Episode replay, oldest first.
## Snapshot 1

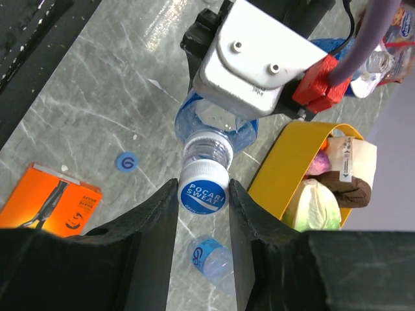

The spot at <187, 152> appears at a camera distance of 15.8 centimetres.
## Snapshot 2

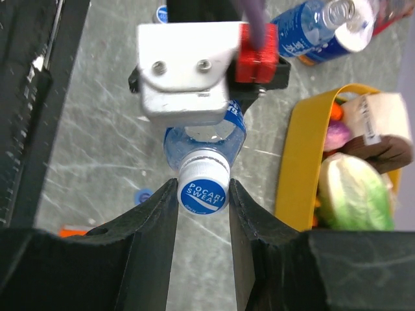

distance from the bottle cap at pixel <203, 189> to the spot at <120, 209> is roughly 31.1 centimetres
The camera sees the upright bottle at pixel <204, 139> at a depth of 16.0 centimetres.
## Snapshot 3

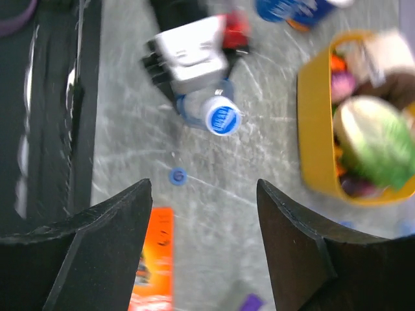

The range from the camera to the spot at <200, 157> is 48.1 centimetres.
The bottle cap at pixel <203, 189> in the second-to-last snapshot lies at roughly 13.6 centimetres from the camera.
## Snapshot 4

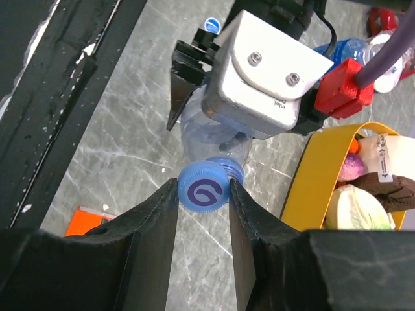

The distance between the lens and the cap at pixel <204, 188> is 14.5 centimetres.
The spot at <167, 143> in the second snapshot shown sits 17.6 centimetres from the camera.
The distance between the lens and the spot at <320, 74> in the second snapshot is 54.9 centimetres.
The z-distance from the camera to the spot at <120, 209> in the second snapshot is 40.5 centimetres.
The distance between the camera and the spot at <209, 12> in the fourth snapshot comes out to 43.1 centimetres.
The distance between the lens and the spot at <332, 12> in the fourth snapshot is 53.3 centimetres.
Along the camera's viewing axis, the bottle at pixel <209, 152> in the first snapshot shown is 15.2 centimetres out.
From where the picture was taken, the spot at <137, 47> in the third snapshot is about 45.6 centimetres away.
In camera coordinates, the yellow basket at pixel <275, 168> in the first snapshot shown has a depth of 50.1 centimetres.
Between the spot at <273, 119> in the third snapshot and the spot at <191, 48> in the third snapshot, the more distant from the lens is the spot at <273, 119> in the third snapshot.
